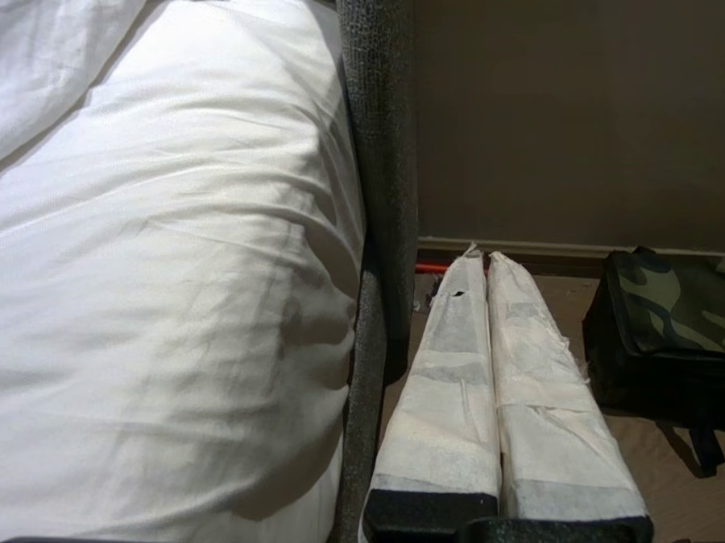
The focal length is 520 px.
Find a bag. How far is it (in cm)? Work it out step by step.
Position in the image: (714, 339)
Edges: (703, 474), (719, 256)
Apparent size = √((719 − 703)² + (474 − 256)²) = 219 px
Physical size ≈ 33.5 cm
Depth = focal length × physical size ÷ apparent size = 520 × 33.5 ÷ 219 = 79.5 cm
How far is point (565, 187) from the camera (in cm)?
85.8
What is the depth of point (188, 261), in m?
0.282
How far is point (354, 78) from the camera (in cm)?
44.1
